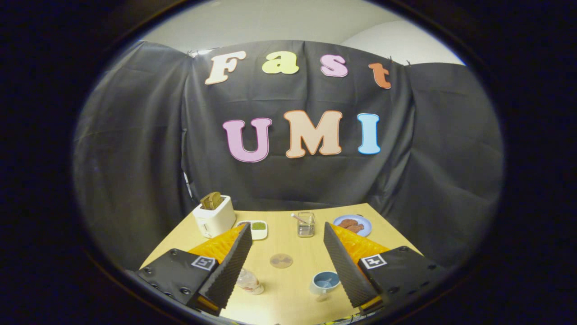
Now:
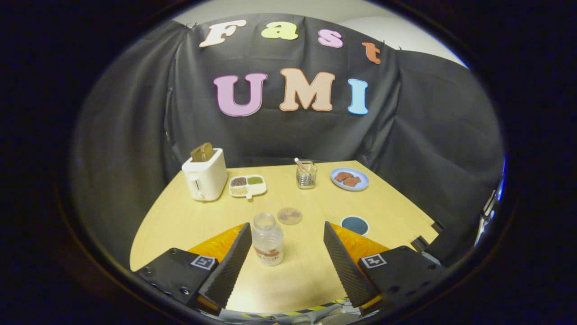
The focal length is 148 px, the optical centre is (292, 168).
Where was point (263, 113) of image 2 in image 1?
[271, 159]
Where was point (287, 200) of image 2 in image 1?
[284, 248]
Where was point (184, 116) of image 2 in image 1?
[199, 158]
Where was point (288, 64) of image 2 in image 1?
[292, 105]
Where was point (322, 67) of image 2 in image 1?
[328, 103]
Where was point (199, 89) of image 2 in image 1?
[210, 131]
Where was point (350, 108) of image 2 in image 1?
[360, 148]
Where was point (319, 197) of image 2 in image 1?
[315, 245]
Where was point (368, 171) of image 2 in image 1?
[376, 216]
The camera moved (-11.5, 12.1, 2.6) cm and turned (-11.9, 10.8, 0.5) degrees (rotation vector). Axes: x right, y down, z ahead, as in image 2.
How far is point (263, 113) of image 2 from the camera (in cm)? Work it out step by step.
Match in image 1: (271, 159)
Lens distortion: too large to triangulate
Depth ≈ 75.8 cm
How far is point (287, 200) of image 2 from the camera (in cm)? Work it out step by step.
Match in image 1: (284, 248)
Lens distortion: too large to triangulate
Depth ≈ 53.9 cm
